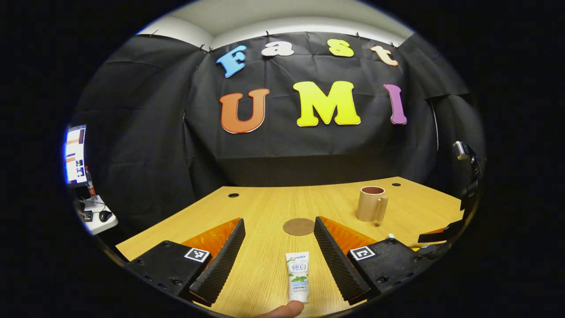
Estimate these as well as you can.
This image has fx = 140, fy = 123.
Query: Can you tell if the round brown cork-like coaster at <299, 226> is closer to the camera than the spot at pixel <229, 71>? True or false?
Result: true
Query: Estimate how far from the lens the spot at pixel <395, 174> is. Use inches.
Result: 25.8 inches
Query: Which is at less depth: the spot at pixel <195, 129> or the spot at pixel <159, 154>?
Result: the spot at pixel <159, 154>
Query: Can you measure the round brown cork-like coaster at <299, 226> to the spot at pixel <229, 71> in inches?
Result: 38.3 inches
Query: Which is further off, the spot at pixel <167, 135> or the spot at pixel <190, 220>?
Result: the spot at pixel <167, 135>
